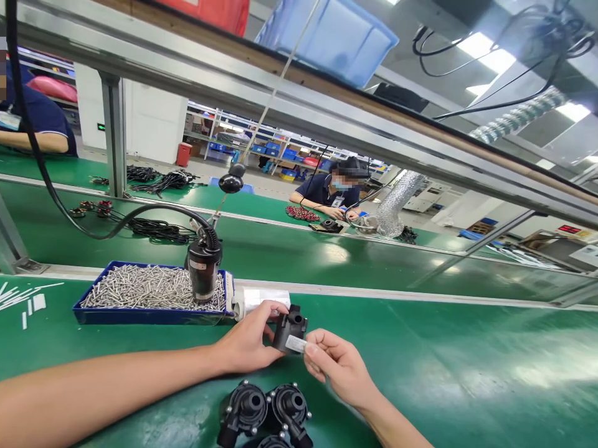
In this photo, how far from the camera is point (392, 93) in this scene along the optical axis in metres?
0.467

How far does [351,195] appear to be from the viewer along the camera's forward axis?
5.360ft

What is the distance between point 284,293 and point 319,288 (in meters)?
0.185

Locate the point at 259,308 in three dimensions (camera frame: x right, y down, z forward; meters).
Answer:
(-0.066, 0.186, 0.313)

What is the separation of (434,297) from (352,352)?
2.183 ft

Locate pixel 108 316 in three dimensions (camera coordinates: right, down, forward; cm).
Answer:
(-30.3, 19.7, 25.3)

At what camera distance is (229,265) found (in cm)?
58.2

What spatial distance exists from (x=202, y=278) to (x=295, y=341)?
0.621 feet

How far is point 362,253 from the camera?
1010 millimetres

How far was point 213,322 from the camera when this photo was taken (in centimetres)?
33.1

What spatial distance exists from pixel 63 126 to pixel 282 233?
1169 millimetres

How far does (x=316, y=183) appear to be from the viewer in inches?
56.71

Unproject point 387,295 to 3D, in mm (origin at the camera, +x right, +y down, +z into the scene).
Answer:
(273, 304, 695)

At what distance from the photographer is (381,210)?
0.951 meters

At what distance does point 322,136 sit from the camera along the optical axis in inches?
25.74

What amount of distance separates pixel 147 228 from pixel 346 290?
647 millimetres

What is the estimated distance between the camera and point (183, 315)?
0.295 metres
